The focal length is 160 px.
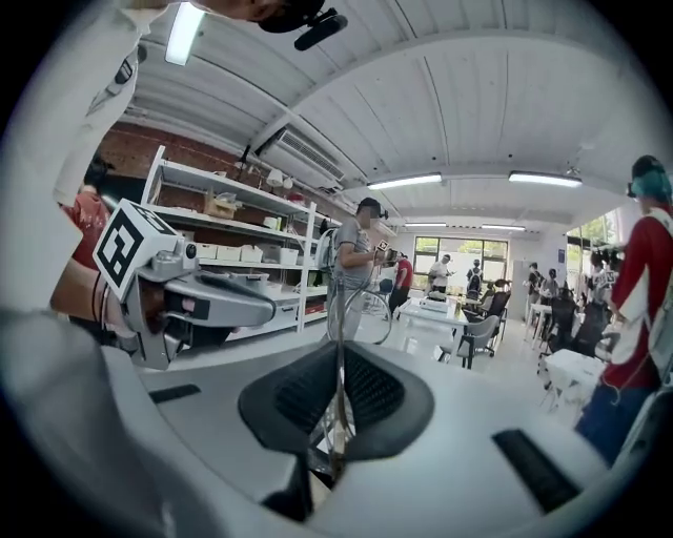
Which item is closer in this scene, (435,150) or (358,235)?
(358,235)

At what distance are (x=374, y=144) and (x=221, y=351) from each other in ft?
10.785

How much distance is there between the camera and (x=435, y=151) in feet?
5.861

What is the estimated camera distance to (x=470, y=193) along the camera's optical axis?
100.12 inches

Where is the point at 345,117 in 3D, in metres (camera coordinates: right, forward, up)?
(0.041, 1.495, 1.780)

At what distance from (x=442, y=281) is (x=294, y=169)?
3.892 meters

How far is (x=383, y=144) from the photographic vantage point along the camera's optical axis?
6.236ft

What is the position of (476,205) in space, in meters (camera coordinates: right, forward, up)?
(3.156, 2.893, 1.372)

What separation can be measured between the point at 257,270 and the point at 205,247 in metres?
0.804

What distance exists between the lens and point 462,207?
3247 mm

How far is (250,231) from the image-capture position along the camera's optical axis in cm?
198.1

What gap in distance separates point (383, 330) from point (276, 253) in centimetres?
222.6

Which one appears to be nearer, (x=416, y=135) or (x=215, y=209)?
(x=215, y=209)

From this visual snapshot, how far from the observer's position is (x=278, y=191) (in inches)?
79.29

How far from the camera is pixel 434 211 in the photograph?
367.6cm

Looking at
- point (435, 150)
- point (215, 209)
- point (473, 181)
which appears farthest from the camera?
point (473, 181)

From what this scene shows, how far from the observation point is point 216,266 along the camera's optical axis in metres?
1.556

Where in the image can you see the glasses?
(340, 314)
